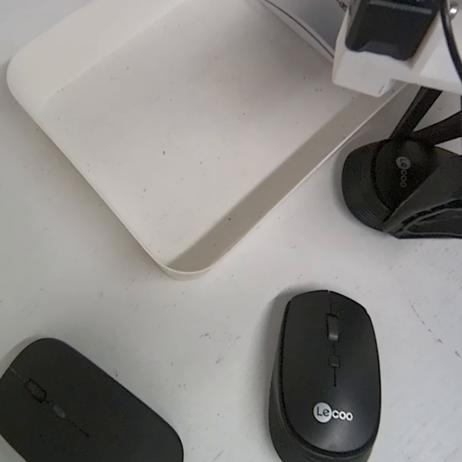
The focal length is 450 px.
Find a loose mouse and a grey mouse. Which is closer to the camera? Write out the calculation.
Loose mouse: pixel (324, 388), depth ≈ 24.3 cm
Grey mouse: pixel (303, 1), depth ≈ 35.9 cm
Comparison: 24.3 < 35.9
Closer to the camera: loose mouse
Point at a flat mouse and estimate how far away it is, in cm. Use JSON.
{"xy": [83, 432], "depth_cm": 24.1}
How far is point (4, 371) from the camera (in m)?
0.269
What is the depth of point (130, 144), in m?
0.317
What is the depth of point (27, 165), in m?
0.312
